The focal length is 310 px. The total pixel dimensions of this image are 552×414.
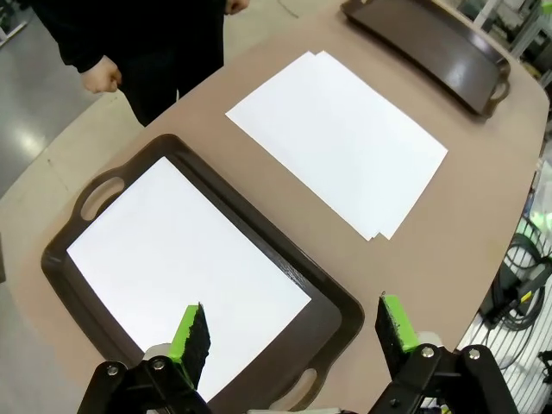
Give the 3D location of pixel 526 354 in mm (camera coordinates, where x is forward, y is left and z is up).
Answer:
(574, -643, -345)

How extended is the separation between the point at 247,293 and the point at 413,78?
0.51 metres

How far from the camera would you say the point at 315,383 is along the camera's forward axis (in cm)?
36.9

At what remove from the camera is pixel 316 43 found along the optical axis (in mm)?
536

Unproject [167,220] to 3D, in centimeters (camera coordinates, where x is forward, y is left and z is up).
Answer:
(41.8, 15.7, 0.2)

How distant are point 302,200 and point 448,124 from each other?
0.34 m

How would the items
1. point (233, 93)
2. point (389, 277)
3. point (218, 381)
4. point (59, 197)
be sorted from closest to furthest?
point (218, 381)
point (389, 277)
point (233, 93)
point (59, 197)

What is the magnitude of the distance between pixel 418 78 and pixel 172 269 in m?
0.57

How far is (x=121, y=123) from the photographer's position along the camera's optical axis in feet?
4.47

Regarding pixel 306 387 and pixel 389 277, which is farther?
pixel 389 277

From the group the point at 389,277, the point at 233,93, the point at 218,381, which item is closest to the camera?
the point at 218,381

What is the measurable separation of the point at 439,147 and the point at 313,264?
0.32 m

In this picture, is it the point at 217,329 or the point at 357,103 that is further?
the point at 357,103

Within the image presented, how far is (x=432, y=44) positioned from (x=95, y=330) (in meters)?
0.84

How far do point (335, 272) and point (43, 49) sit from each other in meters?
2.38

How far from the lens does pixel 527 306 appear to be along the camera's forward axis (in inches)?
23.22

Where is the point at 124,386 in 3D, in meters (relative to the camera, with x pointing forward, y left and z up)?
(0.082, 0.050, -0.053)

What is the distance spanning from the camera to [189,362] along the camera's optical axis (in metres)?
0.10

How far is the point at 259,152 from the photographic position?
0.46m

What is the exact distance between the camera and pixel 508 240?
46.8 cm

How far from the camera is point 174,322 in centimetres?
38.3

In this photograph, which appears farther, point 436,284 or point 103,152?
point 103,152

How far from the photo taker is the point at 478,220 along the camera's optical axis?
470 mm
